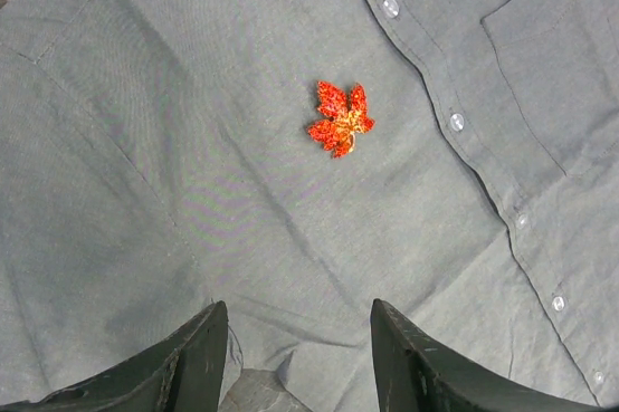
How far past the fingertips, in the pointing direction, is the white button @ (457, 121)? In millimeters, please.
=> 185 mm
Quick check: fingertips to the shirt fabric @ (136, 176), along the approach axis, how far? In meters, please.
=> 0.105 m
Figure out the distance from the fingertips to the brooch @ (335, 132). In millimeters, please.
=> 156 mm
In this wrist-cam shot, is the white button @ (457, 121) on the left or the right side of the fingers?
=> right
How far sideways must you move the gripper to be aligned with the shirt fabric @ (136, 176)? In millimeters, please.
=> left by 89 mm
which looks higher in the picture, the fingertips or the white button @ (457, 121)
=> the white button @ (457, 121)
